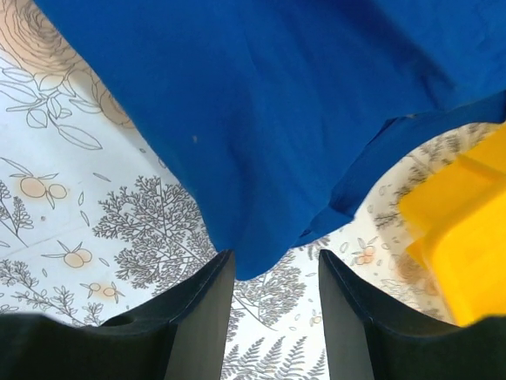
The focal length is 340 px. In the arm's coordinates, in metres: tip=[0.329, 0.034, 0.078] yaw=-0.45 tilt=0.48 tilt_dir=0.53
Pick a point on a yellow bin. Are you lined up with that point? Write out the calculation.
Yellow bin: pixel (481, 218)
Going straight down, the gripper lands at: (258, 221)
Offset right in the image: about 0.119 m
Offset up in the image: about -0.003 m
Image right, in the arm's axes = (cos(yaw), sin(yaw)) = (cos(-0.45), sin(-0.45)) = (0.900, -0.435)
Image up, in the arm's axes = (-sin(yaw), cos(yaw)) = (0.435, 0.900)
Move = offset right * image right + offset up * image up = 0.119 * (0.900, -0.435) + (-0.003) * (0.435, 0.900) = (0.106, -0.054) m
New position = tip + move = (0.329, 0.034) + (0.106, -0.054) = (0.435, -0.020) m
Distance to move = sqrt(0.106^2 + (-0.054)^2) = 0.119 m
Lined up (within 0.02 m)? 0.119 >= 0.02, so no
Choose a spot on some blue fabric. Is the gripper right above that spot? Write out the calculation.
Blue fabric: pixel (294, 91)
Going straight down, the gripper lands at: (258, 221)
Offset right in the image: about 0.023 m
Offset up in the image: about 0.061 m
Image right, in the arm's axes = (cos(yaw), sin(yaw)) = (cos(-0.45), sin(-0.45)) = (0.900, -0.435)
Image up, in the arm's axes = (-sin(yaw), cos(yaw)) = (0.435, 0.900)
Move = offset right * image right + offset up * image up = 0.023 * (0.900, -0.435) + 0.061 * (0.435, 0.900) = (0.047, 0.045) m
New position = tip + move = (0.329, 0.034) + (0.047, 0.045) = (0.376, 0.079) m
Distance to move = sqrt(0.047^2 + 0.045^2) = 0.065 m
Lined up (within 0.02 m)? 0.065 >= 0.02, so no
